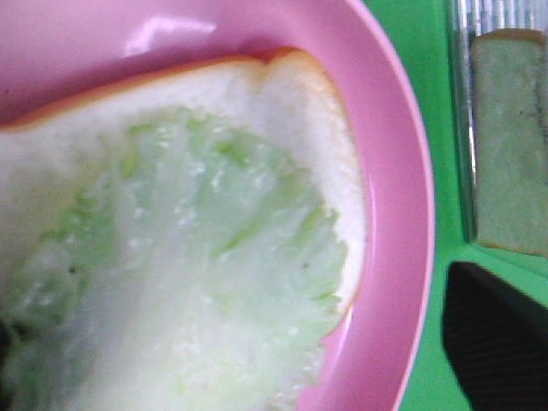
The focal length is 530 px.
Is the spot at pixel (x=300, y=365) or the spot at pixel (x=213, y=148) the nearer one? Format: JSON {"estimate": "spot at pixel (x=213, y=148)"}
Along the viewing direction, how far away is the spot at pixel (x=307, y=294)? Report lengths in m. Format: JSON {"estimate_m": 0.174}
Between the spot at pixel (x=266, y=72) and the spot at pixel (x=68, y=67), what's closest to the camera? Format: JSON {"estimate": "spot at pixel (x=68, y=67)"}
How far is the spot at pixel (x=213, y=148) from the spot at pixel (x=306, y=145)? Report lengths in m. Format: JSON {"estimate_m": 0.035}
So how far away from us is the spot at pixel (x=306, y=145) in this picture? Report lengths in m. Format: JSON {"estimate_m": 0.164}
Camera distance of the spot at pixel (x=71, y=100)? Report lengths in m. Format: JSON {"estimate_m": 0.118}
